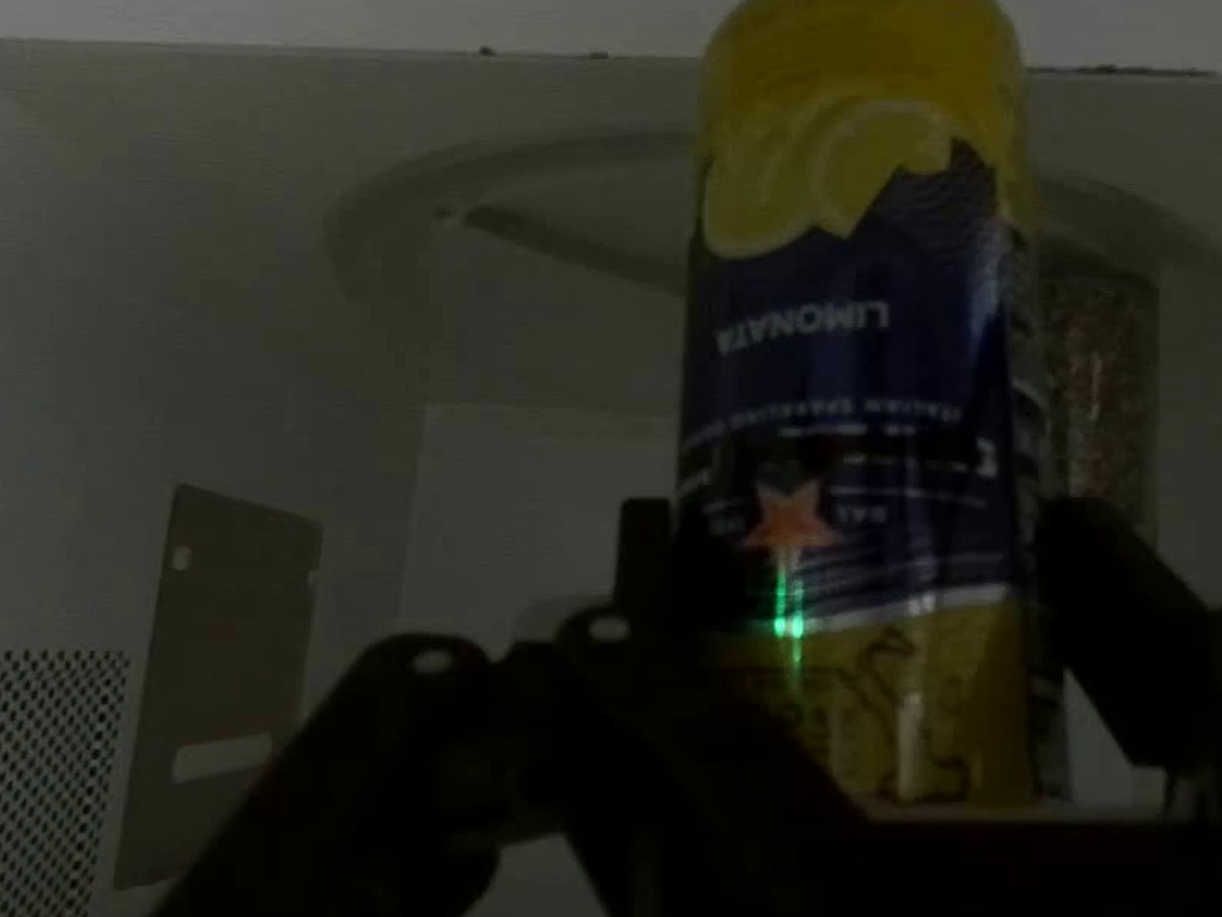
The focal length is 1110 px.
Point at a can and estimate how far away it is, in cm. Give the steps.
Pixel: (864, 330)
Opposite edges: (682, 394), (1032, 380)
Apparent size = sqrt((1032 - 682)^2 + (394 - 380)^2) = 350 px
Real size ≈ 4.9 cm
Distance = focal length * real size / apparent size = 1110 * 4.9 / 350 = 15.5 cm
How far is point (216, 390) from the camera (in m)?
0.357
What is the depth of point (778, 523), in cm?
14.4
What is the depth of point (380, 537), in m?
0.509
